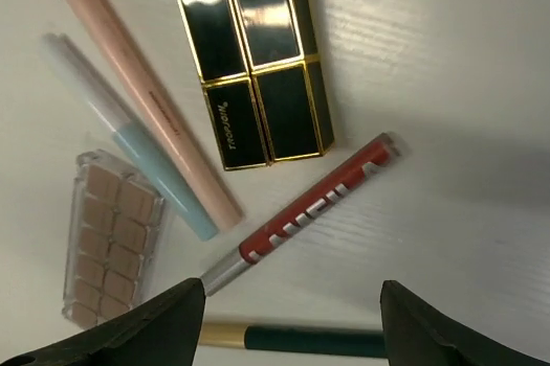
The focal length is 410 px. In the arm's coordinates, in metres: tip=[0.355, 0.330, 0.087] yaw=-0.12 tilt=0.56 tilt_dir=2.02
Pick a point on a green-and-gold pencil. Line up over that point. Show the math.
Green-and-gold pencil: pixel (298, 340)
Where the gripper would land: (335, 227)
Gap right in the picture ≈ -0.018 m
Gap up in the picture ≈ -0.068 m
Picture right, in the arm's axes = (cos(yaw), sin(yaw)) = (cos(-0.12), sin(-0.12)) = (0.993, -0.120)
Picture up, in the arm's axes = (-sin(yaw), cos(yaw)) = (0.120, 0.993)
Move = gap right * picture right + gap up * picture up = -0.018 * (0.993, -0.120) + (-0.068) * (0.120, 0.993) = (-0.026, -0.065) m
Goal = tip + move = (0.355, 0.330) + (-0.026, -0.065) = (0.329, 0.265) m
Length of the move = sqrt((-0.026)^2 + (-0.065)^2) = 0.070 m
Already lined up (within 0.02 m)? 0.070 >= 0.02, so no
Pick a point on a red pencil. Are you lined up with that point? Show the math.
Red pencil: pixel (303, 209)
Where the gripper would land: (335, 227)
Gap right in the picture ≈ -0.013 m
Gap up in the picture ≈ 0.010 m
Picture right, in the arm's axes = (cos(yaw), sin(yaw)) = (cos(-0.12), sin(-0.12)) = (0.993, -0.120)
Picture up, in the arm's axes = (-sin(yaw), cos(yaw)) = (0.120, 0.993)
Move = gap right * picture right + gap up * picture up = -0.013 * (0.993, -0.120) + 0.010 * (0.120, 0.993) = (-0.012, 0.011) m
Goal = tip + move = (0.355, 0.330) + (-0.012, 0.011) = (0.343, 0.341) m
Length of the move = sqrt((-0.012)^2 + 0.011^2) = 0.016 m
Lined up (within 0.02 m)? 0.016 < 0.02, so yes
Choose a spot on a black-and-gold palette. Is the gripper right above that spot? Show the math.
Black-and-gold palette: pixel (261, 75)
Where the gripper would land: (335, 227)
Gap right in the picture ≈ -0.026 m
Gap up in the picture ≈ 0.070 m
Picture right, in the arm's axes = (cos(yaw), sin(yaw)) = (cos(-0.12), sin(-0.12)) = (0.993, -0.120)
Picture up, in the arm's axes = (-sin(yaw), cos(yaw)) = (0.120, 0.993)
Move = gap right * picture right + gap up * picture up = -0.026 * (0.993, -0.120) + 0.070 * (0.120, 0.993) = (-0.017, 0.073) m
Goal = tip + move = (0.355, 0.330) + (-0.017, 0.073) = (0.338, 0.403) m
Length of the move = sqrt((-0.017)^2 + 0.073^2) = 0.075 m
Lined up (within 0.02 m)? 0.075 >= 0.02, so no
